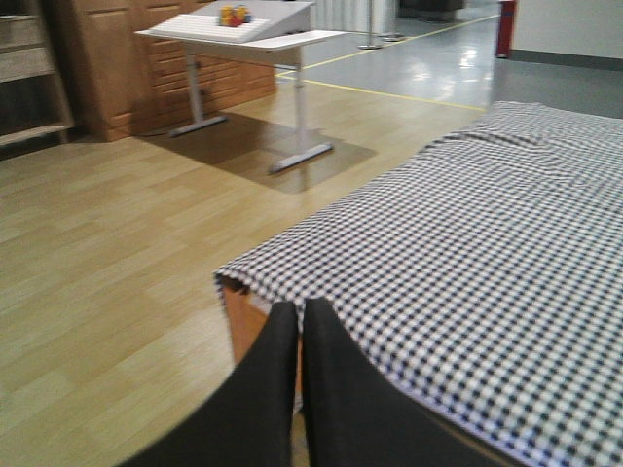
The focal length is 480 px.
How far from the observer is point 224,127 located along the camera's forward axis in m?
3.37

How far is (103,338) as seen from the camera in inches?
58.90

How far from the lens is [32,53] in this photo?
283.1 cm

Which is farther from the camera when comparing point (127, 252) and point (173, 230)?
point (173, 230)

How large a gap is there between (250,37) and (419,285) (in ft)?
6.30

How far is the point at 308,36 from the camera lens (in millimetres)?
2578

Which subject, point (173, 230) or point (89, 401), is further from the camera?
point (173, 230)

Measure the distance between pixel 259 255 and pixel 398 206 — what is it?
14.32 inches

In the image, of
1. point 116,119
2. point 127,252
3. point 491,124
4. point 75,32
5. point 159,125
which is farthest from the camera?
point 159,125

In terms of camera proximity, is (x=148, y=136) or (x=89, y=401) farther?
(x=148, y=136)

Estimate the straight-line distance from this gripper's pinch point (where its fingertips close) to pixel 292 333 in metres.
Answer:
0.02

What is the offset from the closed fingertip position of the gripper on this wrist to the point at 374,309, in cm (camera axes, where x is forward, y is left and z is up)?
(69.5, -12.3, -13.4)

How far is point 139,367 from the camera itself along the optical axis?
1.38 m

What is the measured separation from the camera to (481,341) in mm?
739

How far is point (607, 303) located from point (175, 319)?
1201 millimetres

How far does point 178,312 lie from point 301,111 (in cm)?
143.5

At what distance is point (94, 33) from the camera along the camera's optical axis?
2891 mm

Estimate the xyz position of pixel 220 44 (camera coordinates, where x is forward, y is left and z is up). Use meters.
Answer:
(2.486, 0.416, 0.869)

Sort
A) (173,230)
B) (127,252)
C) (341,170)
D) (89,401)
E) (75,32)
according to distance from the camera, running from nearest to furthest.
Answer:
(89,401)
(127,252)
(173,230)
(341,170)
(75,32)

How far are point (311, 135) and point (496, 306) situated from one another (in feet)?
8.06

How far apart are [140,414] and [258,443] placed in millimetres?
1334

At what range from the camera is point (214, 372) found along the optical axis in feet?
4.44

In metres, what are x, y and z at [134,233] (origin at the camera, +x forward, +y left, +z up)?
(2.069, 0.713, -0.089)

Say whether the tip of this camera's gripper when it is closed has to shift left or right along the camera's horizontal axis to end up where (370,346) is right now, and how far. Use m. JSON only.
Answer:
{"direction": "right", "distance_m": 0.110}

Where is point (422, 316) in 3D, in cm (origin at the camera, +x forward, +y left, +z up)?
(79.3, -19.9, -17.0)

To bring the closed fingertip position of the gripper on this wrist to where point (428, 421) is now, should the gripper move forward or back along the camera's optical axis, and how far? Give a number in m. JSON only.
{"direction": "back", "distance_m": 0.052}

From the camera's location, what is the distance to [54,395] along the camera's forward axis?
1.30 m
